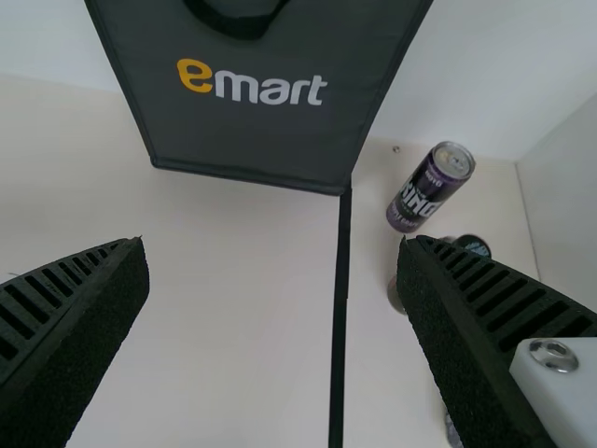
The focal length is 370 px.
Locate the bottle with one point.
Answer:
(393, 294)

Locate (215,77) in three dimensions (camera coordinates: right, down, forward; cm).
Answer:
(-8.4, -14.6, 36.4)

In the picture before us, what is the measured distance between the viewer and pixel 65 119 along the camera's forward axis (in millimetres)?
560

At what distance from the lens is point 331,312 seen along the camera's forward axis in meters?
0.487

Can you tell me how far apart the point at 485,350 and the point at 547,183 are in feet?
2.074

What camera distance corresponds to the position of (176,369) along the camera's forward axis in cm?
42.9

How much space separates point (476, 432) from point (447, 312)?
2.3 cm

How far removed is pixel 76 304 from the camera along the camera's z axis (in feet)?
0.265

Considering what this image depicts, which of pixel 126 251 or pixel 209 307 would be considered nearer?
pixel 126 251

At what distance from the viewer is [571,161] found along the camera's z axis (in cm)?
53.9

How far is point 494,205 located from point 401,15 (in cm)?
41.3

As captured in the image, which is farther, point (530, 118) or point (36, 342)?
point (530, 118)

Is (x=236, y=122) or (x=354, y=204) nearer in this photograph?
(x=236, y=122)

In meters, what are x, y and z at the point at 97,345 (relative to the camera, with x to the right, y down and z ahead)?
(-0.046, 0.028, 0.084)

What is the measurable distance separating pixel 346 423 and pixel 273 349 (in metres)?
0.121

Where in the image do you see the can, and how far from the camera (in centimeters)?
[429,188], 45.5 centimeters

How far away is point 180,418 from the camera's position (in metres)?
0.408

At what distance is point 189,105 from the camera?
0.409 m

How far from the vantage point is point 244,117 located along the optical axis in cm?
42.1
